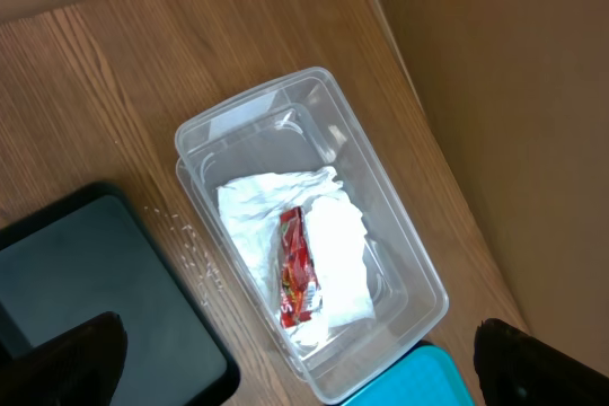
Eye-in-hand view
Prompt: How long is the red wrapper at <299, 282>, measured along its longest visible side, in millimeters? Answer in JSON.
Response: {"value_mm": 129}

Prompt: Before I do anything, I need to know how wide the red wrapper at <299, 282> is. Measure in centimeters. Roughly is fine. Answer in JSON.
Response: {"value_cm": 4}

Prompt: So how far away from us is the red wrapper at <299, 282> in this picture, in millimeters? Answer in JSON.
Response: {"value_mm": 414}

